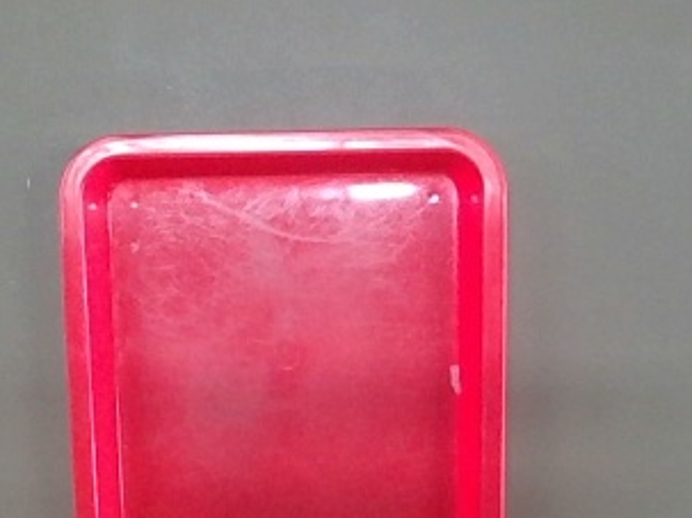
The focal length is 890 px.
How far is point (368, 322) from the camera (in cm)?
56.2
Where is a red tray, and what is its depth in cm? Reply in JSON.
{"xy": [288, 414], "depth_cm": 57.1}
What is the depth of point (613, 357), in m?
0.563
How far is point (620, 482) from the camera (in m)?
0.573
